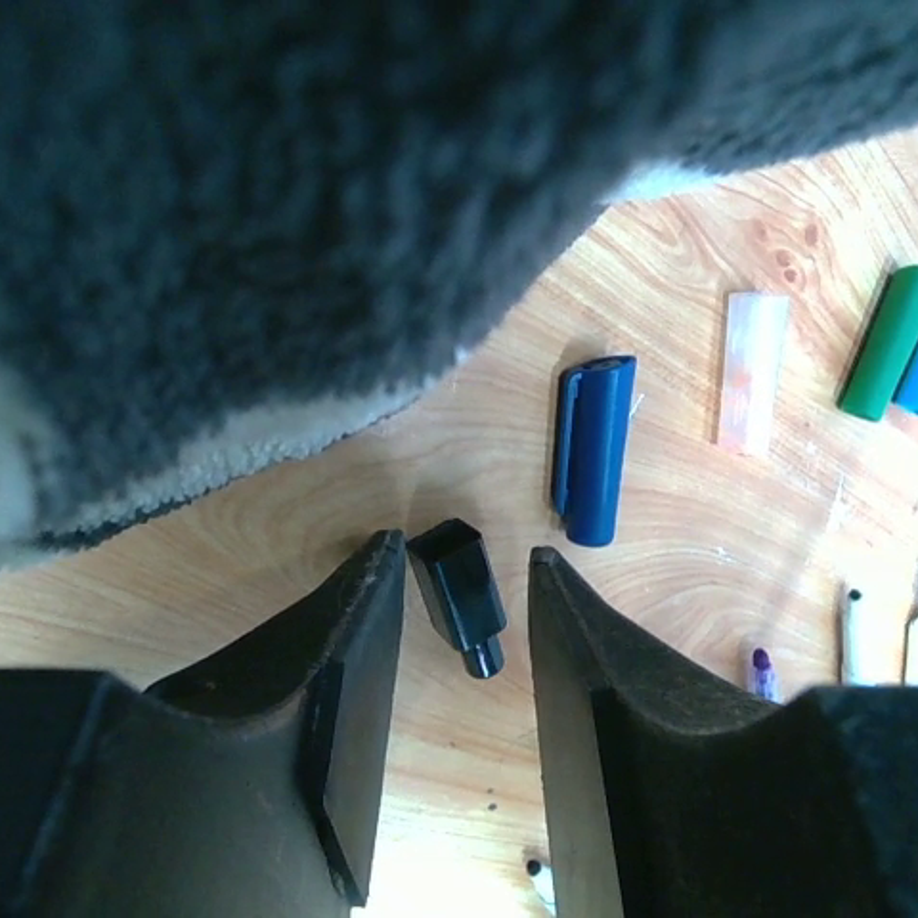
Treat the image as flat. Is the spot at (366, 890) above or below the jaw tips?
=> below
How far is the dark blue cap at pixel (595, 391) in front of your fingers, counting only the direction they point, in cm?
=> 3.1 cm
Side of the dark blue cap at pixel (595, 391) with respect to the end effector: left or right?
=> right
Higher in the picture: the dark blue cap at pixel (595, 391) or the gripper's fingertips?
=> the dark blue cap at pixel (595, 391)
